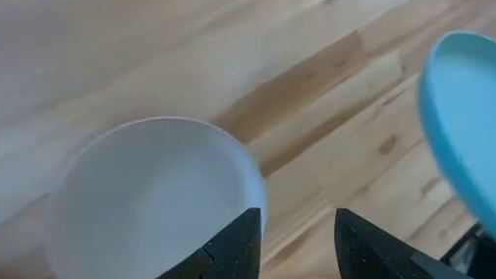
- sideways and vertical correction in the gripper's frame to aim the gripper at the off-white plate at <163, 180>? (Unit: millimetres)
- left 110 millimetres, down 54 millimetres
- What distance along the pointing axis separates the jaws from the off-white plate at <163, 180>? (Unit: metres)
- 0.171 metres
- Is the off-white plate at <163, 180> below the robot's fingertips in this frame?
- no
